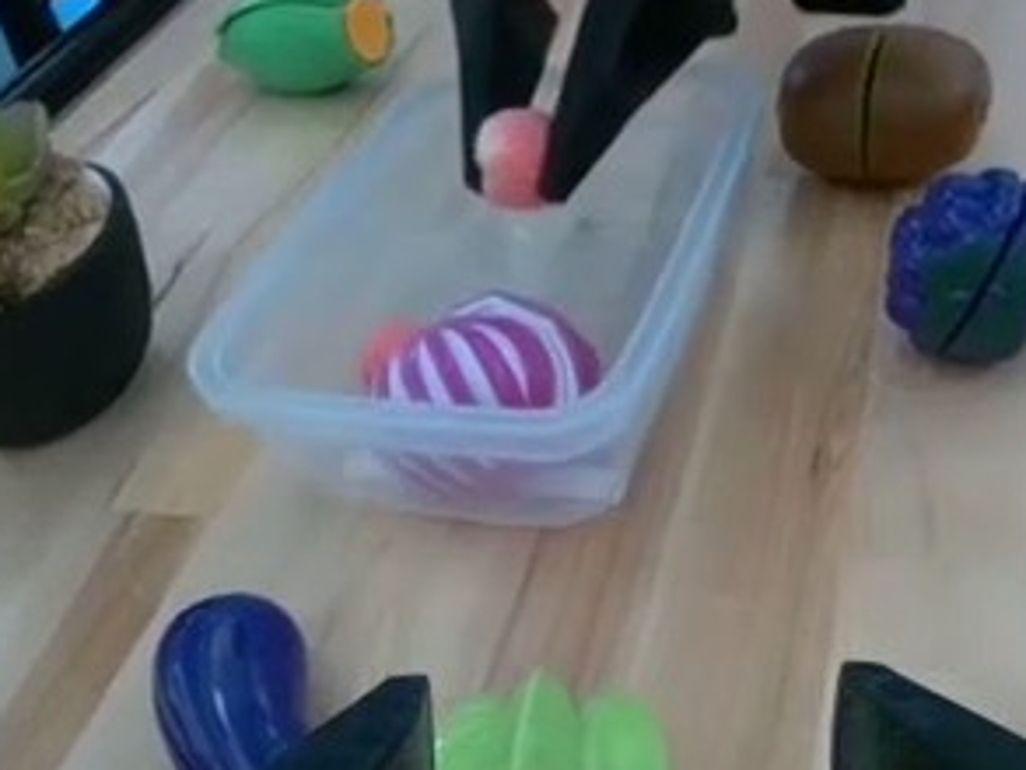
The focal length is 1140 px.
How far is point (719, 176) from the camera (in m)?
0.311
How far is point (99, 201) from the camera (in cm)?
35.2
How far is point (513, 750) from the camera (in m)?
0.208
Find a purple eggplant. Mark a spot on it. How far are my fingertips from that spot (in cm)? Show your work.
Where the fingertips would meet: at (627, 723), depth ≈ 11.0 cm
Purple eggplant: at (232, 684), depth ≈ 24.6 cm
Forward = object depth - fingertip depth = 24.6 - 11.0 = 13.6 cm
Right of the fingertips ≈ -7.3 cm
Down from the fingertips ≈ 1.6 cm
Straight-line distance = √(forward² + right² + down²) = √(13.6² + (-7.3)² + 1.6²) = 15.5 cm
